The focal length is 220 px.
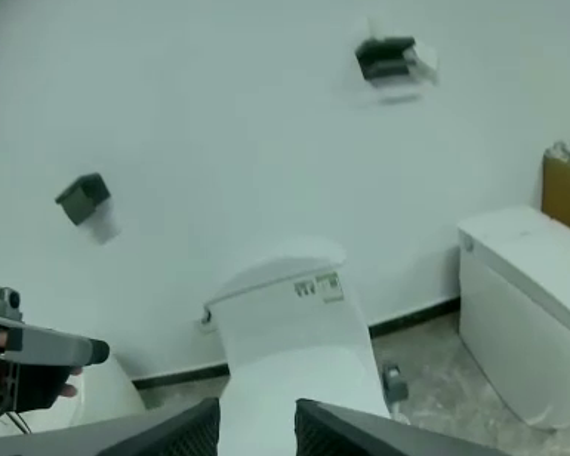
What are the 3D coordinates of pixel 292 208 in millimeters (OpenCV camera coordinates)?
(26, -69, 787)

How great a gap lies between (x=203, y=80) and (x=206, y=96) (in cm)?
5.5

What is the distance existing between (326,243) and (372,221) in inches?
13.31

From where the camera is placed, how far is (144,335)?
89.4 centimetres

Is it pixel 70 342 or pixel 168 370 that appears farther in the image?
pixel 168 370

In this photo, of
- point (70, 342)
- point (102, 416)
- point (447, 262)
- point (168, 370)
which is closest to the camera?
point (70, 342)

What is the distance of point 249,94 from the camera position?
0.683 metres

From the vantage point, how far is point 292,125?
0.717 m

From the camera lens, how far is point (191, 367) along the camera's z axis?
3.161 ft

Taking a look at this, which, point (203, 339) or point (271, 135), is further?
point (203, 339)

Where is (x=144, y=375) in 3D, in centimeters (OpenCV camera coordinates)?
(-83.7, 83.9, 97.1)

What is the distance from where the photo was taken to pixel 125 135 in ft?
2.210

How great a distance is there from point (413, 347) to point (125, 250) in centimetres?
130.2

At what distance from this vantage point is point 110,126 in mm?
657

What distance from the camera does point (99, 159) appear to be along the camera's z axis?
0.682 meters

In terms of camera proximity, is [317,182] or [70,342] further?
[317,182]

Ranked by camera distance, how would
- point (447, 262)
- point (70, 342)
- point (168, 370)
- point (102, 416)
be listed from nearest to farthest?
point (70, 342), point (102, 416), point (447, 262), point (168, 370)

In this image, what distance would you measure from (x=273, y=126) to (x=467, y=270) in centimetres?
82.4

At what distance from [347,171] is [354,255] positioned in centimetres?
31.0

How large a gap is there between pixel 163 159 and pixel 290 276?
588 mm

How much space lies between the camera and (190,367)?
0.963 meters

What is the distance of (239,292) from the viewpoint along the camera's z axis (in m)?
0.523

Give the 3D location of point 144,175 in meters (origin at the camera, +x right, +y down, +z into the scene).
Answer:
(-0.487, -0.207, 0.717)
